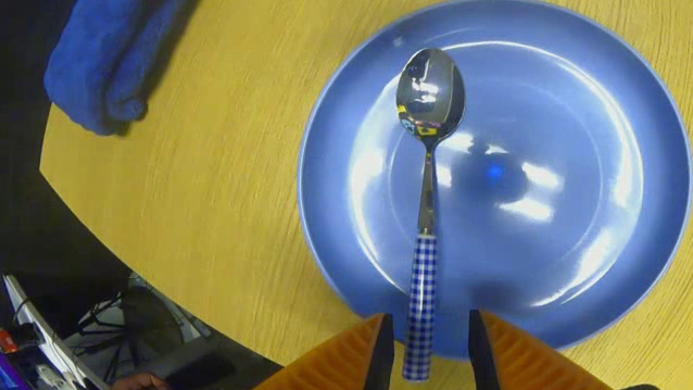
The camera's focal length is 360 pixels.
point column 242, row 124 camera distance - 23.6 cm
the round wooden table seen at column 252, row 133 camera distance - 23.3 cm
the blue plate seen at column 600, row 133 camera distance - 15.1 cm
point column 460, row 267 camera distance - 18.1 cm
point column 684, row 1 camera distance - 12.2 cm
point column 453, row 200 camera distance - 18.1 cm
